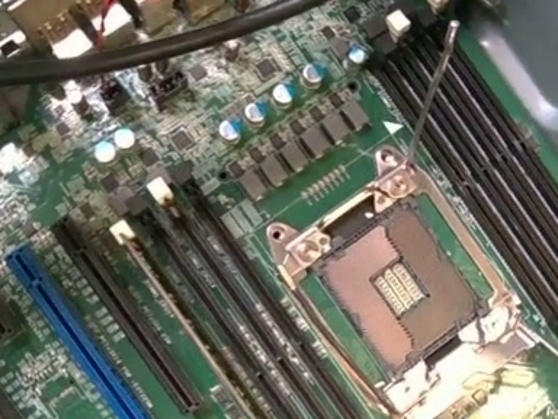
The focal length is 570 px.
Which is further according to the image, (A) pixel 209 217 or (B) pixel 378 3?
(B) pixel 378 3

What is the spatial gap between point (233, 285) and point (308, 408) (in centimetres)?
5.7

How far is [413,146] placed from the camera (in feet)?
0.753

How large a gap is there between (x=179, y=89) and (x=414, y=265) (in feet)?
0.393

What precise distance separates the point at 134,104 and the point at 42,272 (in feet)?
0.252

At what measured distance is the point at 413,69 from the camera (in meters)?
0.247

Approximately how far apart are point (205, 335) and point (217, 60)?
0.371 feet

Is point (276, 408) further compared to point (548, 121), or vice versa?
point (548, 121)

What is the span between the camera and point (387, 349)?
23.2 cm

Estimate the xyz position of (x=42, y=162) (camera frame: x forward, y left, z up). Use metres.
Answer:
(0.229, 0.095, 0.019)

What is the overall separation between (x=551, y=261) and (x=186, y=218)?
0.508 feet

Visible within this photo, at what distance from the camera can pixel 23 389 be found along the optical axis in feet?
0.710

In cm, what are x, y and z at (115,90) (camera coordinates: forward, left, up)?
(21.8, 6.2, 4.4)

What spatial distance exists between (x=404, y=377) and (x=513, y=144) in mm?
108

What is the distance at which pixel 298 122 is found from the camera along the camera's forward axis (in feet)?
0.792

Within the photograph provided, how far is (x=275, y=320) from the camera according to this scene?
22.9 centimetres

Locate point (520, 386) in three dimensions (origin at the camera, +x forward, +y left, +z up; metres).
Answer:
(0.239, -0.103, -0.075)

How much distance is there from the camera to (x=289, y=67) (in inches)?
9.66

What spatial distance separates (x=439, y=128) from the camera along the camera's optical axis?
0.818 ft

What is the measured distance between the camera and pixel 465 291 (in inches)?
9.46
